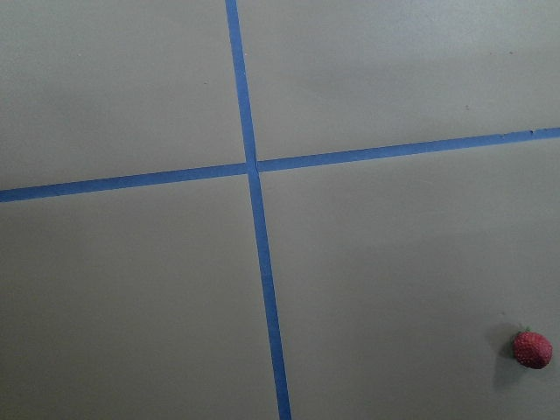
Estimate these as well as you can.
[request] How far into the scene is point <335, 129>, counting from the camera? Answer in a sentence.
[reply] Point <335, 129> has a depth from the camera of 0.361 m.
[request] What's the as-the-crow-flies distance from point <122, 164> to point <322, 228>? Answer in a sentence.
[reply] As the crow flies, point <122, 164> to point <322, 228> is 0.177 m.
[request] Depth to point <366, 398>, please. Answer in a sentence.
[reply] The distance between the lens and point <366, 398> is 0.345 m.
[request] From this vantage point, how far off is point <380, 179>? Answer in a sentence.
[reply] The range from the camera to point <380, 179> is 0.361 m.
[request] Range to point <322, 228>? Answer in a sentence.
[reply] From the lens, point <322, 228> is about 0.353 m away.
[request] Not the pixel distance, the real one: how far is point <171, 214> from point <335, 129>? Answer in a sentence.
[reply] The distance from point <171, 214> to point <335, 129> is 0.160 m.
[request] Is point <122, 164> less than 0.7 m out from the lens?
[reply] yes
